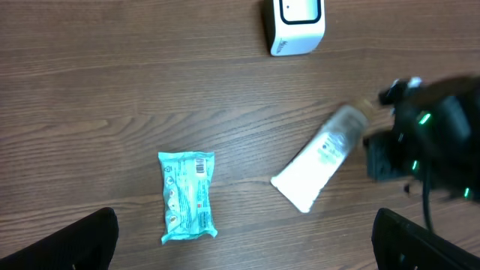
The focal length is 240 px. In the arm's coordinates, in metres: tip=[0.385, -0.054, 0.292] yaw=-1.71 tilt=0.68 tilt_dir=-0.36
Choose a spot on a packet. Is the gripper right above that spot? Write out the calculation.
Packet: pixel (187, 196)
Going straight down, the gripper lands at: (206, 196)
Error right in the picture ≈ -0.027 m
Error up in the picture ≈ -0.001 m
Picture right, in the arm's axes = (cos(yaw), sin(yaw)) = (cos(-1.71), sin(-1.71)) = (-0.139, -0.990)
Picture up, in the arm's axes = (-sin(yaw), cos(yaw)) = (0.990, -0.139)
Move = error right × picture right + error up × picture up = -0.027 × (-0.139, -0.990) + (-0.001) × (0.990, -0.139) = (0.003, 0.027) m
Target = tip + move = (0.385, -0.054) + (0.003, 0.027) = (0.388, -0.027) m
Length of the move = √(0.003² + 0.027²) = 0.027 m
Lined up (within 0.02 m)? 0.027 ≥ 0.02, so no
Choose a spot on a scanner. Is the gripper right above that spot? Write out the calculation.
Scanner: pixel (295, 27)
Going straight down, the gripper lands at: (206, 196)
Error right in the picture ≈ 0.127 m
Error up in the picture ≈ 0.267 m
Picture right, in the arm's axes = (cos(yaw), sin(yaw)) = (cos(-1.71), sin(-1.71)) = (-0.139, -0.990)
Picture up, in the arm's axes = (-sin(yaw), cos(yaw)) = (0.990, -0.139)
Move = error right × picture right + error up × picture up = 0.127 × (-0.139, -0.990) + 0.267 × (0.990, -0.139) = (0.247, -0.163) m
Target = tip + move = (0.385, -0.054) + (0.247, -0.163) = (0.632, -0.217) m
Length of the move = √(0.247² + (-0.163)²) = 0.296 m
Lined up (within 0.02 m)? 0.296 ≥ 0.02, so no
